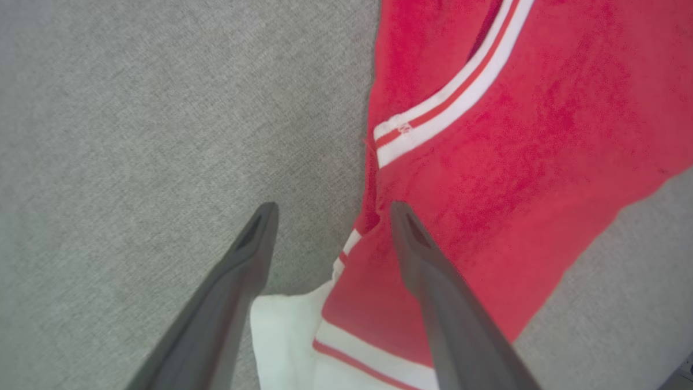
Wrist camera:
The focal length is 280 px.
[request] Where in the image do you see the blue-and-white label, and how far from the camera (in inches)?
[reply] I'd need a view that shows the blue-and-white label, and this one doesn't.
